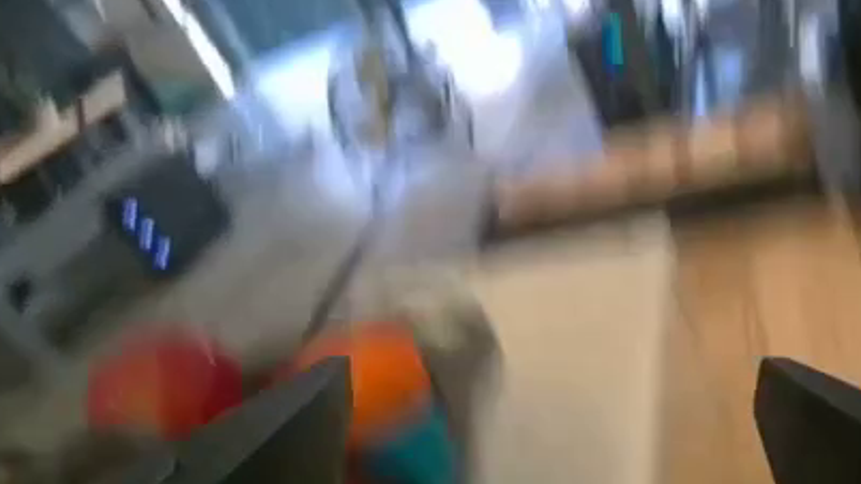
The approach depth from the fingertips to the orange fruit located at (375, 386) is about 3.9in.
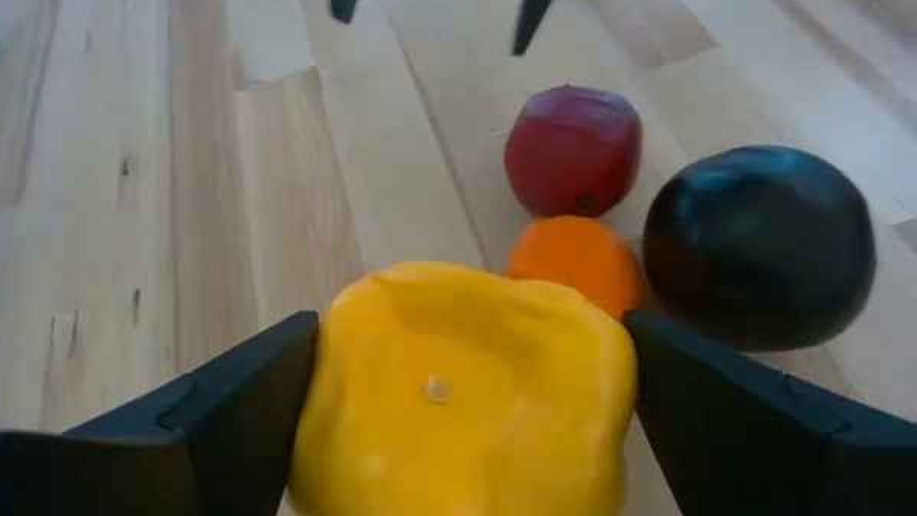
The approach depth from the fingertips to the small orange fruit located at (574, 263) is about 1.6in.
